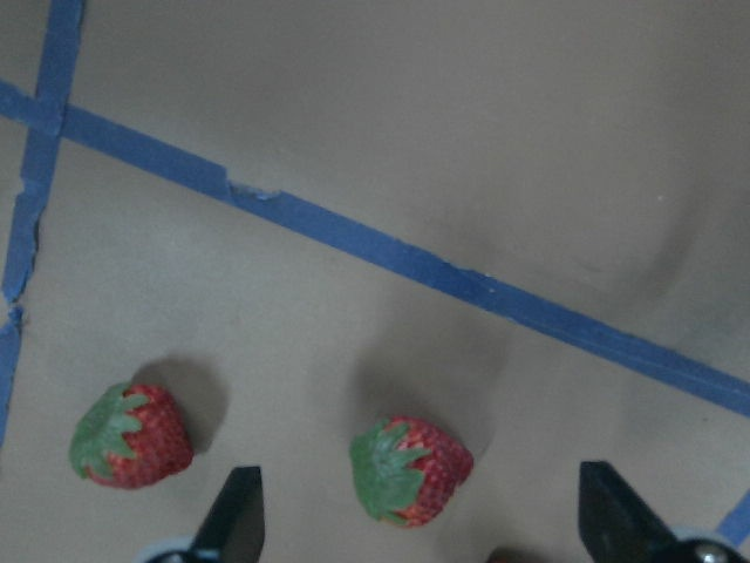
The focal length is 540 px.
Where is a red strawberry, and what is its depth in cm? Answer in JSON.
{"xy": [131, 442], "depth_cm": 15.6}
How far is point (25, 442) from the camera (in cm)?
19.4
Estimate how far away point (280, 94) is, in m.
0.147
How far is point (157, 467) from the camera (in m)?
0.163
